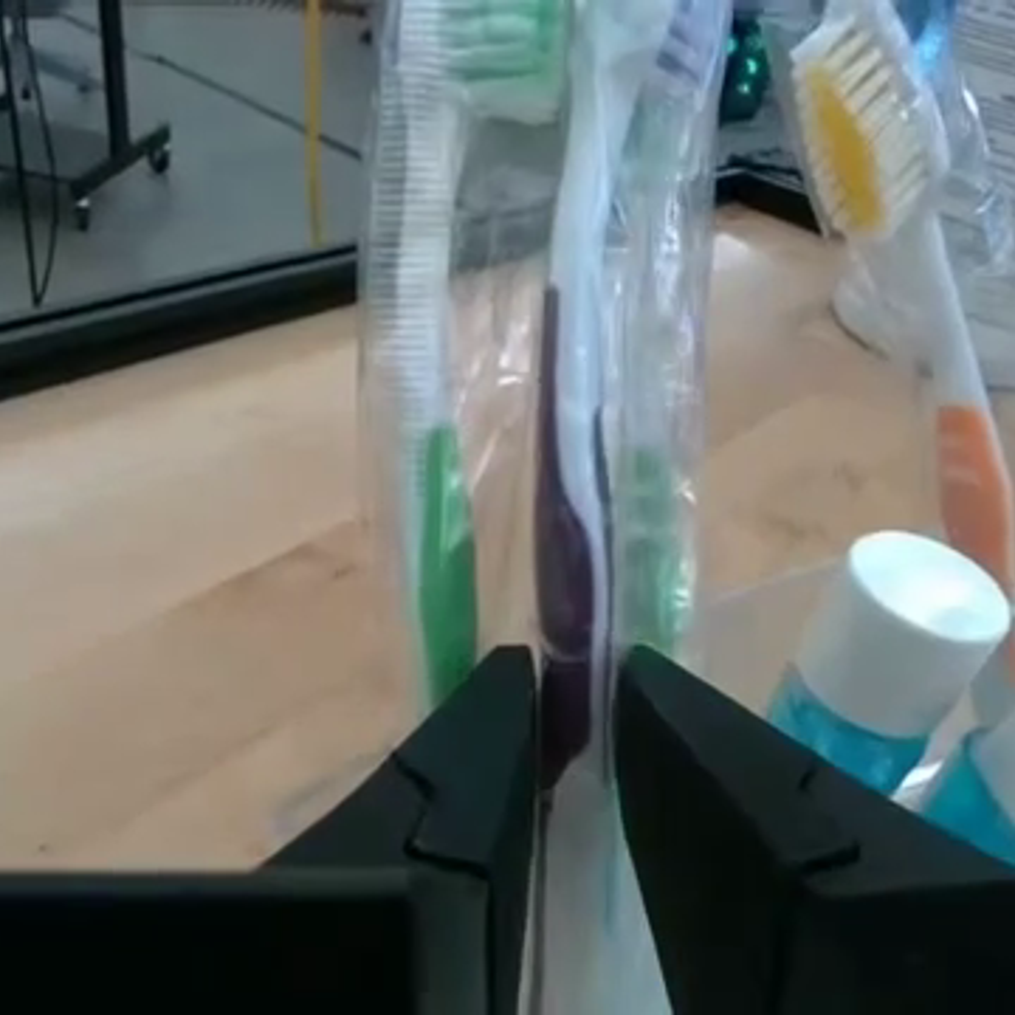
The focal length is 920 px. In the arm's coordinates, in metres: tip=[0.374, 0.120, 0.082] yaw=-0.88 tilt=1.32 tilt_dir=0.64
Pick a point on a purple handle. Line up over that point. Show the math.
Purple handle: pixel (565, 537)
Where the gripper would land: (565, 676)
Gap right in the image ~ -0.005 m
Gap up in the image ~ 0.000 m
Image right, in the arm's axes = (cos(yaw), sin(yaw)) = (cos(-0.88), sin(-0.88)) = (0.637, -0.771)
Image up, in the arm's axes = (-sin(yaw), cos(yaw)) = (0.771, 0.637)
Move = gap right * image right + gap up * image up = -0.005 * (0.637, -0.771) + 0.000 * (0.771, 0.637) = (-0.003, 0.004) m
Goal = tip + move = (0.374, 0.120) + (-0.003, 0.004) = (0.371, 0.124) m
Distance to move = sqrt((-0.003)**2 + 0.004**2) = 0.005 m
Lined up already (within 0.02 m)? 0.005 < 0.02, so yes
